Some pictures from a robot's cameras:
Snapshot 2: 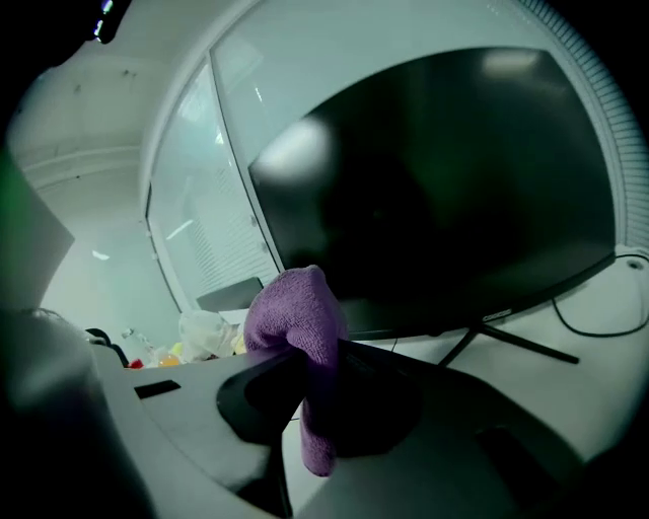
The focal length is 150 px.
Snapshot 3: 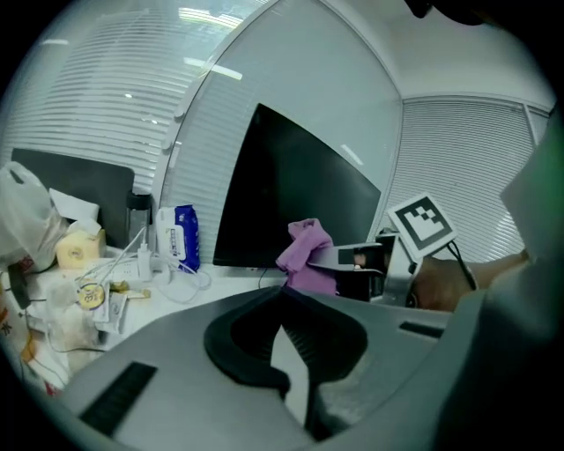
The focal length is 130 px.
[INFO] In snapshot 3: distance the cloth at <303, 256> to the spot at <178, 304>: 12 in
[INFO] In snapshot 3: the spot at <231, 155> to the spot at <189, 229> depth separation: 3 in
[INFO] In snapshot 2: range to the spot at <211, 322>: 20 in
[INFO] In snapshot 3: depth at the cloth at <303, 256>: 7 in
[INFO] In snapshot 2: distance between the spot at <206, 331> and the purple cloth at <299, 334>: 24 in
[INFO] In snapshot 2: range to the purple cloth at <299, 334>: 4 in
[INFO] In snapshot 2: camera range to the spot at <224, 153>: 18 in
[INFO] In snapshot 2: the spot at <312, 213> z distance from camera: 9 in
